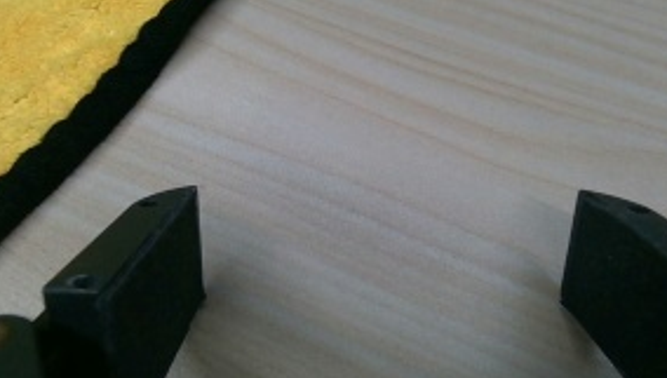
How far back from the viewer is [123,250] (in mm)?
66

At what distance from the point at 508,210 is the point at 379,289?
35 millimetres

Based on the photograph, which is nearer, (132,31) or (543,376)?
(543,376)

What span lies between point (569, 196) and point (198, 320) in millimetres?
85

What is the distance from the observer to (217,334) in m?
0.101

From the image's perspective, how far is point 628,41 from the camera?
138 mm

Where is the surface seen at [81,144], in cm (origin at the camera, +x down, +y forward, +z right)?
(-1.1, 12.0, -6.0)

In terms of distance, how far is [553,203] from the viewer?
11.4cm

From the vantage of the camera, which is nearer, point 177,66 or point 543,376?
point 543,376

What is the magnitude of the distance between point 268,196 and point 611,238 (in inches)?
2.70

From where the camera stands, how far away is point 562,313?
0.338ft

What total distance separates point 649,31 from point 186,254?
0.446 ft

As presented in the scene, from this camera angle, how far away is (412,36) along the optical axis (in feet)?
0.454

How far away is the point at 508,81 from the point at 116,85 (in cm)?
10.0

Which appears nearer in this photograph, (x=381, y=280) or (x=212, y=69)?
(x=381, y=280)

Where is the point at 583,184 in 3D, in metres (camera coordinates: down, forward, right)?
(-0.001, 0.117, 0.057)

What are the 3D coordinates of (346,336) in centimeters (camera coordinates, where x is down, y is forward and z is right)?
(2.9, 10.0, 0.3)

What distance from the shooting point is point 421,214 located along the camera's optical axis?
0.113m

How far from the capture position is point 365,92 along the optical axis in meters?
0.129

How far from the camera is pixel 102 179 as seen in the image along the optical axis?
11.7cm
